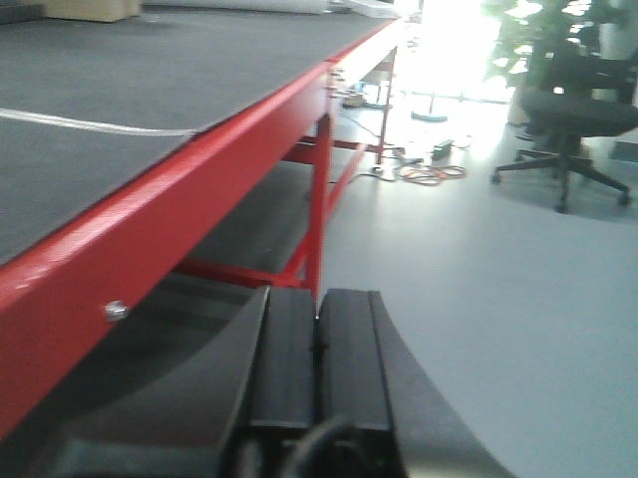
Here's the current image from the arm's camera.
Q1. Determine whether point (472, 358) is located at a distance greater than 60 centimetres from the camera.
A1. yep

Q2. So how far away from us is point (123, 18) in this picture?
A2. 150 centimetres

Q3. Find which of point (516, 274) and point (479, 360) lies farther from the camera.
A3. point (516, 274)

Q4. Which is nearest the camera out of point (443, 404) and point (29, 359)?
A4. point (443, 404)

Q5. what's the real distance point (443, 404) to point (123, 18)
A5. 165 centimetres

